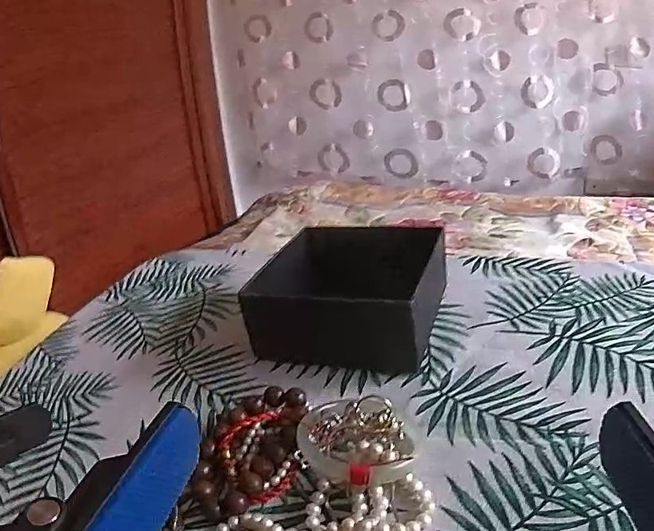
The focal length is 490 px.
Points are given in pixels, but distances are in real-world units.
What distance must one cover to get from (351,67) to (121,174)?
134.0cm

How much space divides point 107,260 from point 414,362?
104.0 cm

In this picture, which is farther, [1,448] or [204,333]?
[204,333]

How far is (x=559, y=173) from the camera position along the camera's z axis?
6.612 ft

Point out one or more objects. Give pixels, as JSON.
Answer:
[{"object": "pearl strand", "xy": [347, 521]}, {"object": "open black box", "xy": [347, 297]}]

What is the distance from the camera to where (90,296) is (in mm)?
1100

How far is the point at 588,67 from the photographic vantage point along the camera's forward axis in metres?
1.768

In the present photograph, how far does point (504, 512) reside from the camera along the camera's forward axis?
212 millimetres

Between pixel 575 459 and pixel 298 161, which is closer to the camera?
pixel 575 459

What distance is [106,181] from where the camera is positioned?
114.3 cm

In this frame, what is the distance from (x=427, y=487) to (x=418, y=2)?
2.132 meters

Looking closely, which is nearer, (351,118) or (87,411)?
(87,411)

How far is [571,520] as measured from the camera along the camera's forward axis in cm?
19.6

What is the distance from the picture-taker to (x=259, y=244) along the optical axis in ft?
4.214

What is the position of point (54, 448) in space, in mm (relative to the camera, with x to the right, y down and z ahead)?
(-204, 130, 304)

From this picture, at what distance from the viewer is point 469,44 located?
1.924 metres

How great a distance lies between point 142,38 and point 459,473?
1.336 meters

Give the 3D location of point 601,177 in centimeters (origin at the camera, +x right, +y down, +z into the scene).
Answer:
(122.2, -40.4, 194.6)
